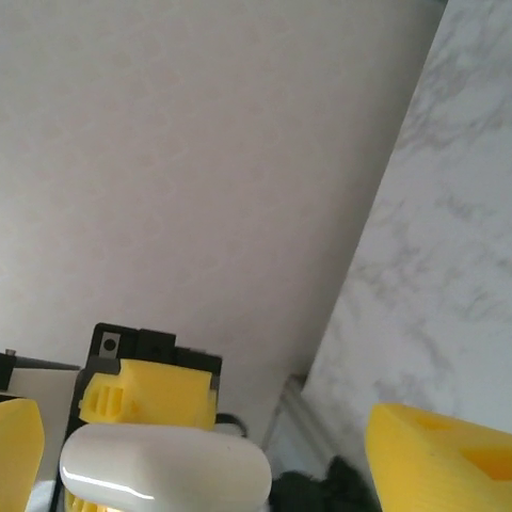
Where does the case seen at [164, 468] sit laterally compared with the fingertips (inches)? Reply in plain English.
To line the gripper up with the case seen at [164, 468], it needs to move 0.4 inches to the left.

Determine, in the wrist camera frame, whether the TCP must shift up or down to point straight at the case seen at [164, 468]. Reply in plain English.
Aiming the end effector at the case seen at [164, 468] requires, in the camera image, a move down.

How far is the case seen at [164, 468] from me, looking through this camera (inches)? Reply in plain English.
The range from the camera to the case seen at [164, 468] is 4.0 inches.

